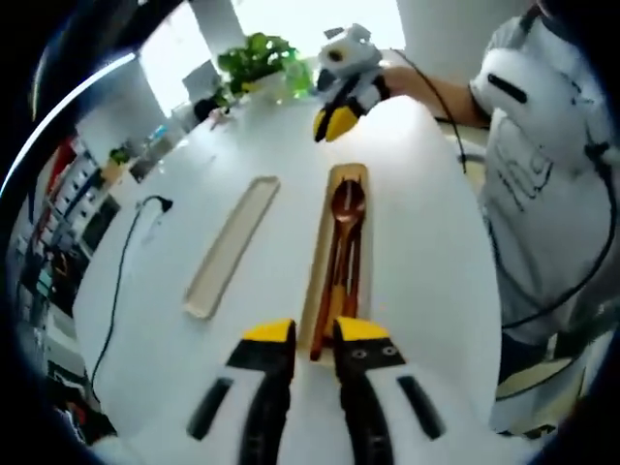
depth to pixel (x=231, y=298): 205 millimeters.
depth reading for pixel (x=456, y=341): 122 millimeters.
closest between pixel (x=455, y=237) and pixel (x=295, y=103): Pixel (x=455, y=237).
